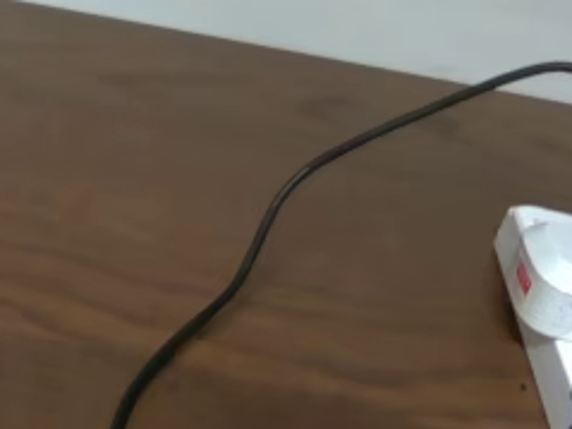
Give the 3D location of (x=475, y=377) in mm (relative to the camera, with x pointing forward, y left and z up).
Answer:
(362, -80, -70)

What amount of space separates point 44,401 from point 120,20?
0.390 meters

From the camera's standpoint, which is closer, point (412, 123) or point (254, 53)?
point (412, 123)

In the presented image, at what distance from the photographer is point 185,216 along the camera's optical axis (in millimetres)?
413

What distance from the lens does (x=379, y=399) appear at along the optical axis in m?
0.338

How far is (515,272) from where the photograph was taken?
0.369 metres

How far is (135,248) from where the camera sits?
0.383 m

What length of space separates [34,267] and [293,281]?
0.410 feet

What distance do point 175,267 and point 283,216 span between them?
0.257 ft

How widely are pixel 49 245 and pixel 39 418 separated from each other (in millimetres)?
103

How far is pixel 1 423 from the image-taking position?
0.935 ft

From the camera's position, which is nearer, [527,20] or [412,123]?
[412,123]

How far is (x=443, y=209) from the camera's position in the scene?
0.472 metres

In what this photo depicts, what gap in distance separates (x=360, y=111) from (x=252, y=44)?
11.8 centimetres

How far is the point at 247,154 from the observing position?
0.476 meters

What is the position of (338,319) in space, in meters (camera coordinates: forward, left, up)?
(0.373, -0.023, -0.048)

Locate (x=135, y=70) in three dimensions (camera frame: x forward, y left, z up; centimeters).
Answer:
(53.9, 10.8, 10.2)

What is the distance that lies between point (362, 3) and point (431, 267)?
0.257 m

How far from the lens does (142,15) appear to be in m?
0.607

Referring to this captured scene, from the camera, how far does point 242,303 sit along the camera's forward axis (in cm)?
36.8
